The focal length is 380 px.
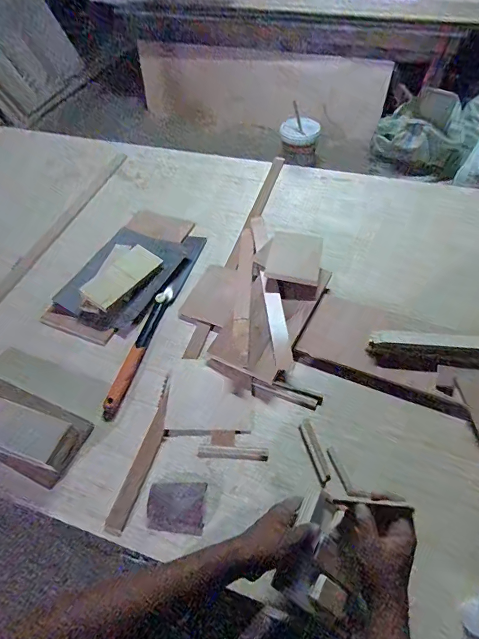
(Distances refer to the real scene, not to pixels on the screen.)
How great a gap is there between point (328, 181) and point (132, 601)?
1193 mm

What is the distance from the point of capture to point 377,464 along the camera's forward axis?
68.9 cm

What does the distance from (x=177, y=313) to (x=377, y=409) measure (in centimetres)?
49.6

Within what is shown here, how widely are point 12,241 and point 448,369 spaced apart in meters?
1.144

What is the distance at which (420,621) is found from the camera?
1.821 feet

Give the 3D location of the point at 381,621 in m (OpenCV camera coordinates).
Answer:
(0.167, 0.354, 0.431)

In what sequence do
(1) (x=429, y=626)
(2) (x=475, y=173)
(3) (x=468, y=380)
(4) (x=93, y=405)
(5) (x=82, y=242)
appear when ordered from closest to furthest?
(1) (x=429, y=626) < (3) (x=468, y=380) < (4) (x=93, y=405) < (5) (x=82, y=242) < (2) (x=475, y=173)

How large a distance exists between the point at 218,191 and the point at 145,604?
1.254m

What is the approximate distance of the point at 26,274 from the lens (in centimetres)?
102.5

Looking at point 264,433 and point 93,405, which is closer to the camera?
point 264,433

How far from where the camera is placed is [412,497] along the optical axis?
65.4 centimetres

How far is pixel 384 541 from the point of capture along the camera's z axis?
48.5cm

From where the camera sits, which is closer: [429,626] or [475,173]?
[429,626]

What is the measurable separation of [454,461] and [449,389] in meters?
0.141

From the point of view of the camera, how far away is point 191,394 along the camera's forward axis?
779 millimetres

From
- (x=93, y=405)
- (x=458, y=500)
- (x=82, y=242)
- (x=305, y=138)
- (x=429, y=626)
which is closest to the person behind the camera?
(x=429, y=626)

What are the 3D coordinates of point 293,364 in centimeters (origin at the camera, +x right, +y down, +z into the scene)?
(11.6, 9.7, 80.4)

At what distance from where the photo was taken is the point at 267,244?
0.959 meters

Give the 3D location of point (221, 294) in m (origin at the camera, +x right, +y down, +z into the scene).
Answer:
(-0.044, -0.060, 0.924)

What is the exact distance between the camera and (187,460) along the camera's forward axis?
0.701 metres

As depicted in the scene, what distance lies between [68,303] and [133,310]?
0.154 m

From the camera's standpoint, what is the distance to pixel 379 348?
2.645 feet

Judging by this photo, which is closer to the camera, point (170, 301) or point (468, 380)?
point (468, 380)
